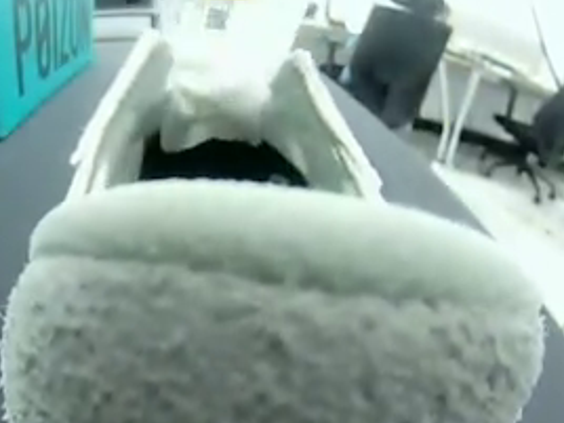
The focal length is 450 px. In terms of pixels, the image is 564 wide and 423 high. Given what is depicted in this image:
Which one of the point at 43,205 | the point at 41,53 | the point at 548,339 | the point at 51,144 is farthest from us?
the point at 41,53

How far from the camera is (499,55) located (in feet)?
10.720

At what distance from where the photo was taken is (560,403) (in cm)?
17.4

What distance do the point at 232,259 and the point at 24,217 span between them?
0.777 feet

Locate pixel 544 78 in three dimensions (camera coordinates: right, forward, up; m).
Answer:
(2.353, 3.391, 1.315)

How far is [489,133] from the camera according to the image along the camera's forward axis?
3.371 metres

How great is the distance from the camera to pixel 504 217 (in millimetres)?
2398

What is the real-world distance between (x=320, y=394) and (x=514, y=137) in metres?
3.405

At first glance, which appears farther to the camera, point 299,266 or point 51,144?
point 51,144

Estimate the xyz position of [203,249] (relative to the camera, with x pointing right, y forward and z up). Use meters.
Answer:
(-0.008, 0.042, -0.004)

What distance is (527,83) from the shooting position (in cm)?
296.8

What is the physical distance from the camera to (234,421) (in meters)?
0.042

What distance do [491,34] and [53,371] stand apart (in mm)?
3913

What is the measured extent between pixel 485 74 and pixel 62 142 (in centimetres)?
313.5

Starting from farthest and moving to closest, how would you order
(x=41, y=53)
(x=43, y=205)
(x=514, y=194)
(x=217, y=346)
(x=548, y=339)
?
1. (x=514, y=194)
2. (x=41, y=53)
3. (x=43, y=205)
4. (x=548, y=339)
5. (x=217, y=346)

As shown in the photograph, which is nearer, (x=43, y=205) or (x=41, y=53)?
(x=43, y=205)

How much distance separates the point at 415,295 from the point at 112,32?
3236 millimetres

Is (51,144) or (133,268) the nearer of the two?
(133,268)

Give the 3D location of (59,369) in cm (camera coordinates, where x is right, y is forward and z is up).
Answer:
(-2.4, 4.1, -1.6)

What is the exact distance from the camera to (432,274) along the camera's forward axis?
4.5cm

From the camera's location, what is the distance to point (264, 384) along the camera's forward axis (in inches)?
1.66

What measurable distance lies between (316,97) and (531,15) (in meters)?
4.076

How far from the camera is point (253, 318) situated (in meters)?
0.042
